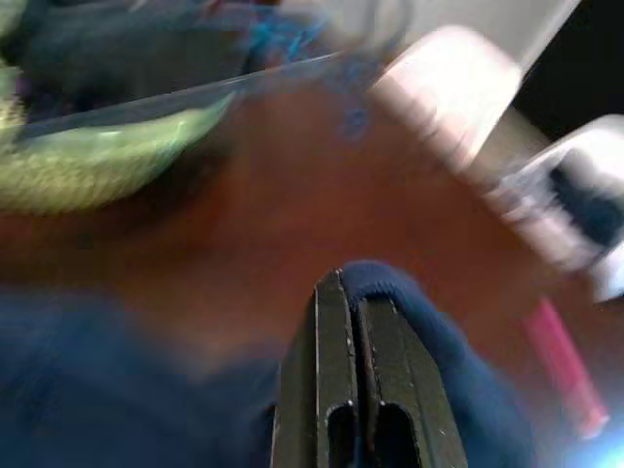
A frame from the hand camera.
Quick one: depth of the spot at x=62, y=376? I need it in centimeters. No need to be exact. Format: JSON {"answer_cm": 21}
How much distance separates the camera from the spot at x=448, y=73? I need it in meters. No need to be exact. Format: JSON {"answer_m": 0.86}
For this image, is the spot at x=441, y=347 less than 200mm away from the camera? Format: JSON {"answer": true}
